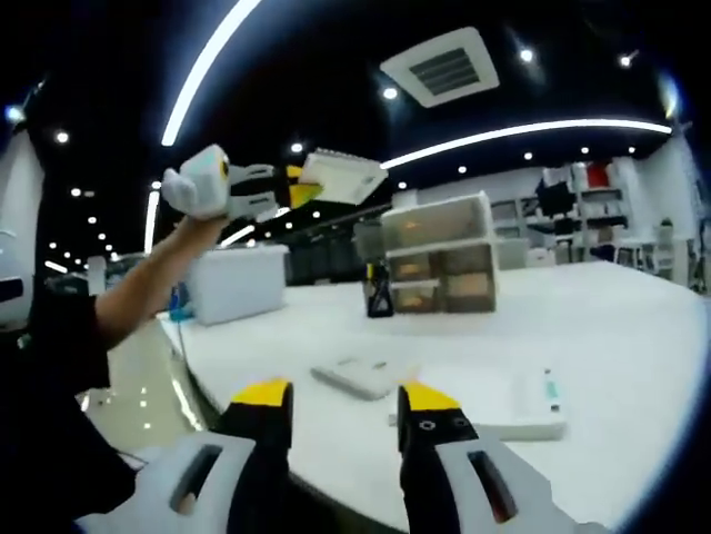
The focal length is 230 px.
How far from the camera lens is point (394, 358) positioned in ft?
0.906

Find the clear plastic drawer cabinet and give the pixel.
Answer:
(439,267)

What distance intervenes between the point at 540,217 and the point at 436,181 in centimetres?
261.1

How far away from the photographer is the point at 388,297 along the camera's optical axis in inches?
21.77

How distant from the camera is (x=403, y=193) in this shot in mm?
5571

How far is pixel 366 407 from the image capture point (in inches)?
7.71

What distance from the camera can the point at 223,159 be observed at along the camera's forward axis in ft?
0.712

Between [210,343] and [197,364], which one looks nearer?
[197,364]

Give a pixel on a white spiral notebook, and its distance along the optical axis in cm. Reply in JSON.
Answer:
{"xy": [342, 175], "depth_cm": 29.7}

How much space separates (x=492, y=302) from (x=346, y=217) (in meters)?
5.591

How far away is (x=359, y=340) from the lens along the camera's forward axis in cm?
40.3

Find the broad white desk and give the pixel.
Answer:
[621, 335]

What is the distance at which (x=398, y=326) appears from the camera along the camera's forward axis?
0.448 metres

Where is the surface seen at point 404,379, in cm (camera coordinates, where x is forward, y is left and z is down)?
(21.7, -5.6, 10.5)

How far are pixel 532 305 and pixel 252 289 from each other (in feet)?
2.782

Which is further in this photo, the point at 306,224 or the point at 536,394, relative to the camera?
the point at 306,224

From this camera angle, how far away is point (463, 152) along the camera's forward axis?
3825 mm

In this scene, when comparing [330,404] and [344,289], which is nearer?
[330,404]

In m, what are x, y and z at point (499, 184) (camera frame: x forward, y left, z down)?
(4.115, -3.277, -1.999)

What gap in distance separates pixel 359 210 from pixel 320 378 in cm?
570.5
